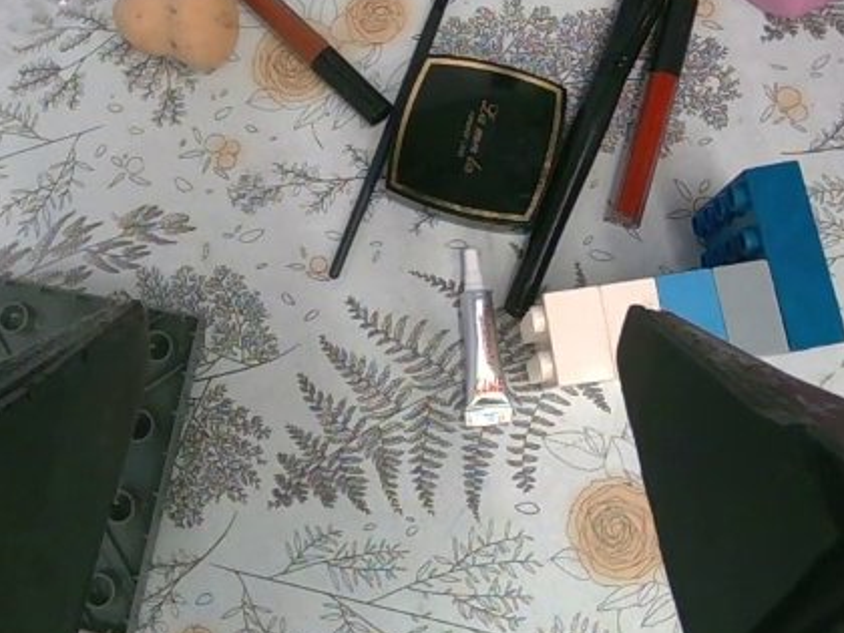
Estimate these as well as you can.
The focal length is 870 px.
(1) i wonder if the black square compact is wider than 1 inch
Answer yes or no.
Solution: yes
(2) What depth does the camera see the red gloss stick near <678, 15> at? Report lengths in inches. Digits only.
Solution: 14
